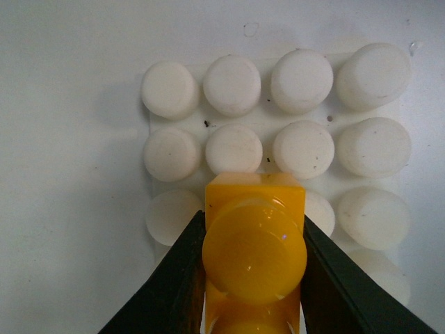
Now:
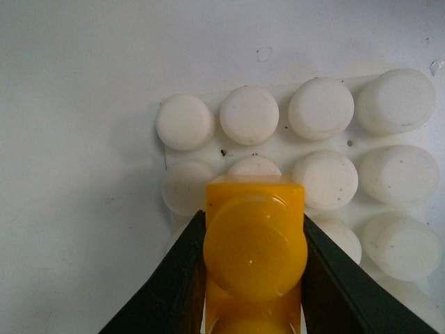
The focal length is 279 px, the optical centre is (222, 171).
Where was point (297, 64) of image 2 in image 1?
[282, 39]
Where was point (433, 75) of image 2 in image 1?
[412, 55]
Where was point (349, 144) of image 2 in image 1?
[329, 119]
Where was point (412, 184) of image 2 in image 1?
[385, 154]
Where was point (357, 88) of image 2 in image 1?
[338, 65]
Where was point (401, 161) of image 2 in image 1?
[375, 132]
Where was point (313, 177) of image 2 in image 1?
[292, 146]
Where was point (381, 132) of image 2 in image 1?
[358, 105]
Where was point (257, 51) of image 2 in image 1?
[244, 25]
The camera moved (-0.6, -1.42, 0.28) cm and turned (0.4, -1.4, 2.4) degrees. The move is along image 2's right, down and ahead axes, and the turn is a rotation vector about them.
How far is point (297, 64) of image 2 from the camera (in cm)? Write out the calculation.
Match in image 1: (282, 39)
Lens distortion: small
Without the rotation = (282, 39) rotated by (-0.4, 1.4, -2.4) degrees = (283, 38)
Parallax in y = 38 - 64 = -26 px
Pixels from centre = 38 - 171 = -133 px
Depth = (focal length * move down - pixels from centre * move ahead) / parallax = (279 * (-1.42) - (-133) * 0.28) / (-26) = (-396.18 - (-37.24)) / (-26) = -358.94 / (-26) = 13.8 cm
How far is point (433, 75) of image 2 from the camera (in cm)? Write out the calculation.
Match in image 1: (412, 55)
Lens distortion: small
Without the rotation = (412, 55) rotated by (-0.4, 1.4, -2.4) degrees = (416, 47)
Parallax in y = 47 - 75 = -28 px
Pixels from centre = 47 - 171 = -124 px
Depth = (focal length * move down - pixels from centre * move ahead) / parallax = (279 * (-1.42) - (-124) * 0.28) / (-28) = (-396.18 - (-34.72)) / (-28) = -361.46 / (-28) = 12.9 cm
